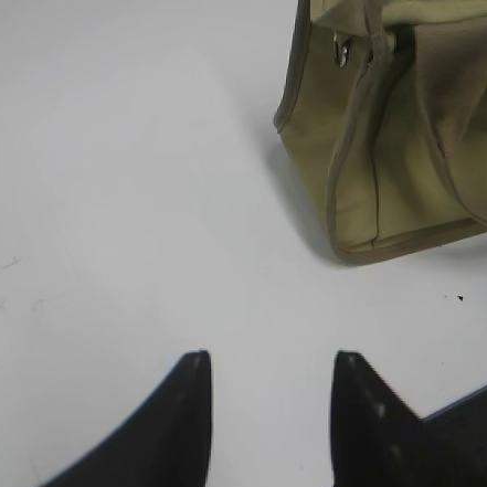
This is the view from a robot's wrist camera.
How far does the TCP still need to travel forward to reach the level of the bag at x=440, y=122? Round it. 0.23 m
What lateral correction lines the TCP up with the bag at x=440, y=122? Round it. 0.10 m to the right
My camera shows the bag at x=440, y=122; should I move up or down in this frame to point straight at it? Up
